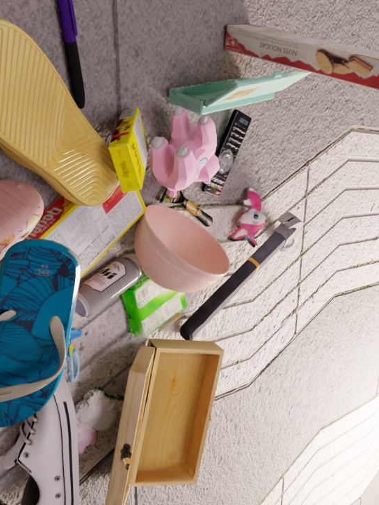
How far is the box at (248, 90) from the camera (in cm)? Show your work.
Opposite edges: (168, 96), (310, 73)
Physical span parallel to the image plane ~ 21.0 cm
Span in the image = sqrt((310 - 168)**2 + (96 - 73)**2) = 144 px
Focal length ~ 640 px
Depth = focal length * physical span / span in the image = 640 * 21.0 / 144 = 93.3 cm
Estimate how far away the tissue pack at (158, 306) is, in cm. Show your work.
Opposite edges: (130, 333), (185, 294)
Physical span parallel to the image plane ~ 10.5 cm
Span in the image = sqrt((185 - 130)**2 + (333 - 294)**2) = 67 px
Depth = focal length * physical span / span in the image = 640 * 10.5 / 67 = 100.3 cm
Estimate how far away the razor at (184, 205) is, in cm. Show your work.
Opposite edges: (160, 192), (212, 219)
Physical span parallel to the image plane ~ 9.4 cm
Span in the image = sqrt((212 - 160)**2 + (219 - 192)**2) = 59 px
Depth = focal length * physical span / span in the image = 640 * 9.4 / 59 = 102.0 cm
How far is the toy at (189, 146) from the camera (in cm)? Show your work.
Opposite edges: (176, 107), (176, 196)
Physical span parallel to the image plane ~ 12.9 cm
Span in the image = 196 - 107 = 89 px
Depth = focal length * physical span / span in the image = 640 * 12.9 / 89 = 92.8 cm
